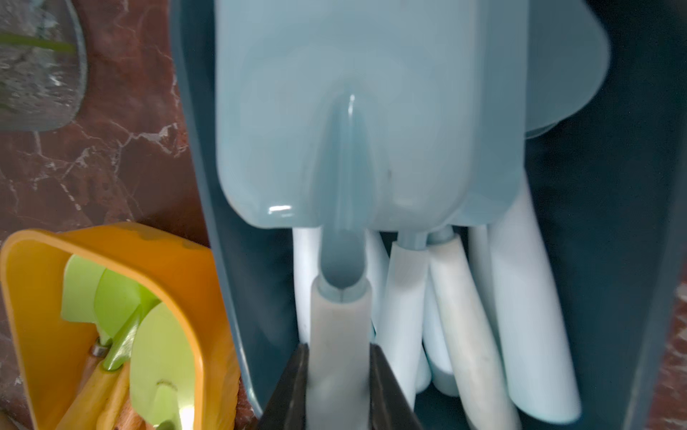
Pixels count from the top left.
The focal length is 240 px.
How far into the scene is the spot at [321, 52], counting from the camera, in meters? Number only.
0.061
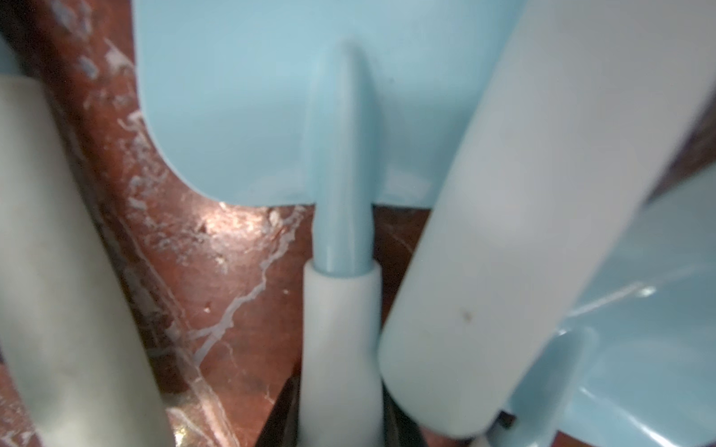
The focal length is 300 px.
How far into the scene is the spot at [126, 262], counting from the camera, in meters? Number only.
0.078
